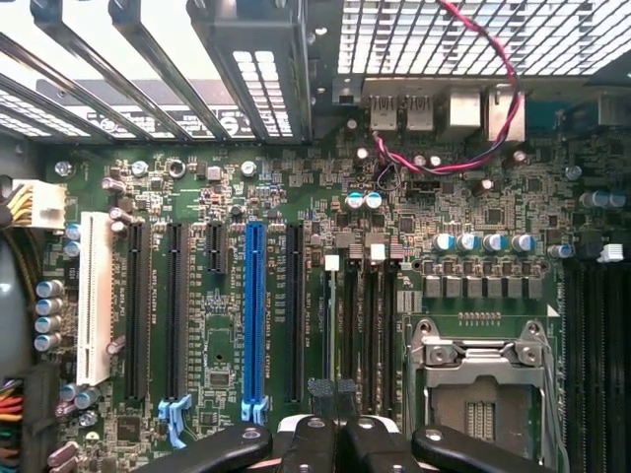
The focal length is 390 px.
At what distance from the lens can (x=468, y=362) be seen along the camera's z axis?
19.4cm

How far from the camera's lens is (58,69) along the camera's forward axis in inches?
4.99

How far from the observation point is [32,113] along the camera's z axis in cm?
16.6

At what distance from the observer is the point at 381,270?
19.9 cm

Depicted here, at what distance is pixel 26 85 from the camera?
0.138 metres

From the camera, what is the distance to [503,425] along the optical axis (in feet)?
0.646

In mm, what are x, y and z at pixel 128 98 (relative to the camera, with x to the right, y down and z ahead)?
(-72, -55, 149)

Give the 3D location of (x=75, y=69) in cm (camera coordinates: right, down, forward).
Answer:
(-7.9, -5.7, 12.7)

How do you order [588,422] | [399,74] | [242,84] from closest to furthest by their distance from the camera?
1. [242,84]
2. [399,74]
3. [588,422]

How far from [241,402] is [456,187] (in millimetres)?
160

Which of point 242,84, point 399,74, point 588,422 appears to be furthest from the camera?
point 588,422

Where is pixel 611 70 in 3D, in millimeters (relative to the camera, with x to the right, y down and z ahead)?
(126, -72, 163)

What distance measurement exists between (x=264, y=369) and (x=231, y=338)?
2.4 centimetres

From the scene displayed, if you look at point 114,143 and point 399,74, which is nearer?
point 399,74

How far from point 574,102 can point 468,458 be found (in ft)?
0.613

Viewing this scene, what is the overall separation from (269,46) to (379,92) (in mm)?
89

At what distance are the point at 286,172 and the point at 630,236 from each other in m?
0.183

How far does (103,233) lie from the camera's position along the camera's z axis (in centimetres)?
19.7

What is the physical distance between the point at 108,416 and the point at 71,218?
0.352 feet

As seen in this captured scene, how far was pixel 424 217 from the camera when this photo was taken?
0.670ft

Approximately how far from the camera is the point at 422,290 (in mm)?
203

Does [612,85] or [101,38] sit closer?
[101,38]

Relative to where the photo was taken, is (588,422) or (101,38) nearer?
(101,38)
